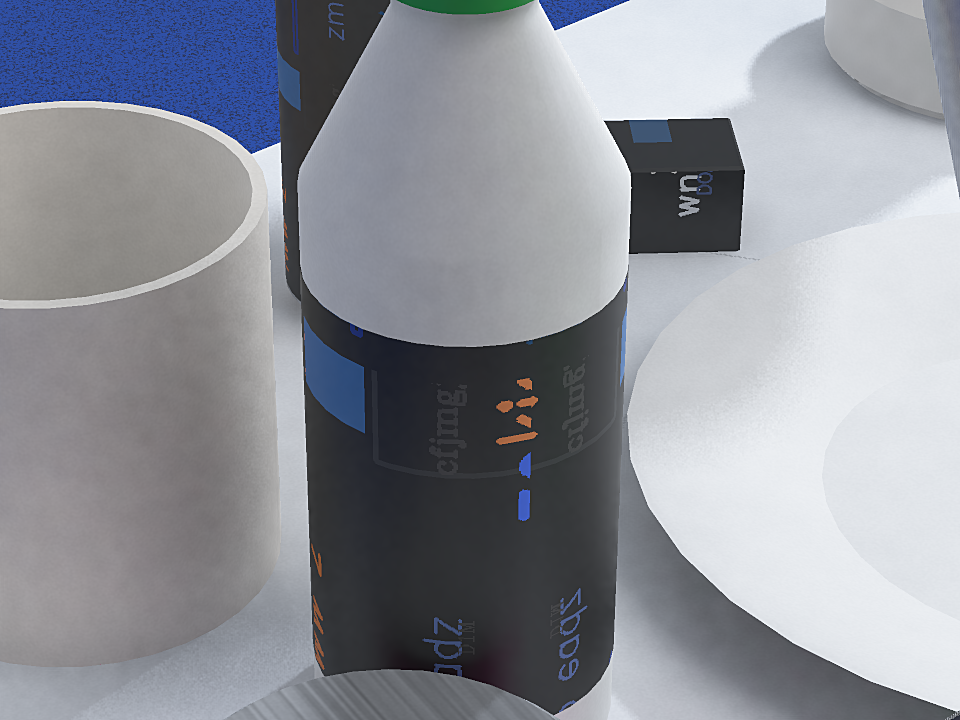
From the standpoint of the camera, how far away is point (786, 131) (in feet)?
2.543

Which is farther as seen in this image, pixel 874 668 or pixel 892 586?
pixel 892 586

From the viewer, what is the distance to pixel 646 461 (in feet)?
1.984

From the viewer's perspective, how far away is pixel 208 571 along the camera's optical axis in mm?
574

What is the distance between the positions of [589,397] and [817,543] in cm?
11.4

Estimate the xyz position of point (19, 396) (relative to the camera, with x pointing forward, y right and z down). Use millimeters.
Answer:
(536, -90, 7)

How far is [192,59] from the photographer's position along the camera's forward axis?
8.748ft

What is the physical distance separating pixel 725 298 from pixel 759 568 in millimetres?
105

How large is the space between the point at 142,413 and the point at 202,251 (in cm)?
6.9

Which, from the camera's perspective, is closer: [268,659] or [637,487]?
[268,659]

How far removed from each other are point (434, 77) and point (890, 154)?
316mm

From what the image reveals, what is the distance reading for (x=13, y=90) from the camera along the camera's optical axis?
102.70 inches

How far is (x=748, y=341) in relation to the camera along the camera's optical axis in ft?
2.149

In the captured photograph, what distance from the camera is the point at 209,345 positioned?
1.797ft

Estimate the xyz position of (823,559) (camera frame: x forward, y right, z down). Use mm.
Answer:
(591, 74, 43)

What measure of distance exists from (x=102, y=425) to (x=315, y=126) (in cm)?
13.5

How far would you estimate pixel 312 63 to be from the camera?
64.5 centimetres

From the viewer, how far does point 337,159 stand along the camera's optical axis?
0.485 m

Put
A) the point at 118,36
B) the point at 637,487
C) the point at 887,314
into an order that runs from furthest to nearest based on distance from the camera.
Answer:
the point at 118,36, the point at 887,314, the point at 637,487

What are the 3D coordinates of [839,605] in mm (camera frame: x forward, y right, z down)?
(571, 75, 51)

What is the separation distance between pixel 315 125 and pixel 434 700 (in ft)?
0.621

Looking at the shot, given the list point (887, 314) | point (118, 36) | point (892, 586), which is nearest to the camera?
point (892, 586)
